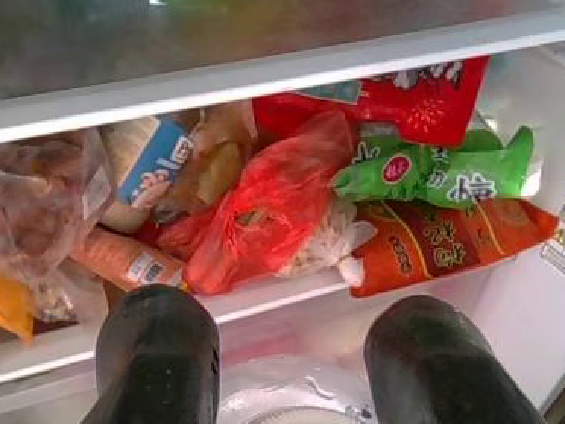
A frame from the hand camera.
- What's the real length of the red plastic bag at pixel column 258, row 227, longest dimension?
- 18.2 cm.
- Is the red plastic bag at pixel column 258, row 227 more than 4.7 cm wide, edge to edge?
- Yep.
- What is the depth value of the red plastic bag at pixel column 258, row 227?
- 52.0 cm.
